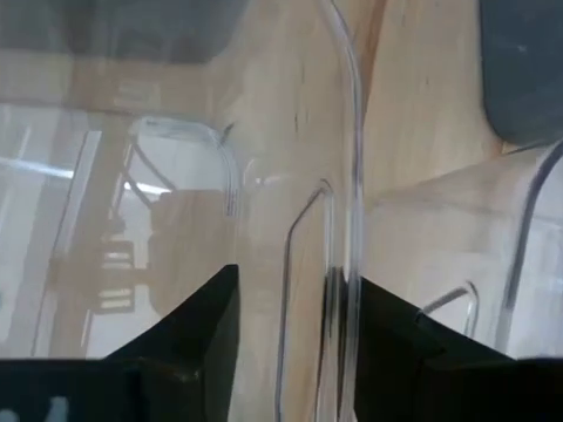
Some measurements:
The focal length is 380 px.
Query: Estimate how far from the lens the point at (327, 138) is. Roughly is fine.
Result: ~18 cm
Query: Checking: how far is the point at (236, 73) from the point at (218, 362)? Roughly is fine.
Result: ~14 cm
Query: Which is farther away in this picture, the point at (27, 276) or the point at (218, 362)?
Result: the point at (27, 276)
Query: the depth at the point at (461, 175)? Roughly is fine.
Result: ~20 cm
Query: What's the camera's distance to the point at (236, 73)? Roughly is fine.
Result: ~18 cm
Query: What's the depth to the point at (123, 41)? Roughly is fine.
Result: ~17 cm
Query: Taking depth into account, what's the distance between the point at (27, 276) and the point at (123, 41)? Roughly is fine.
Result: ~11 cm
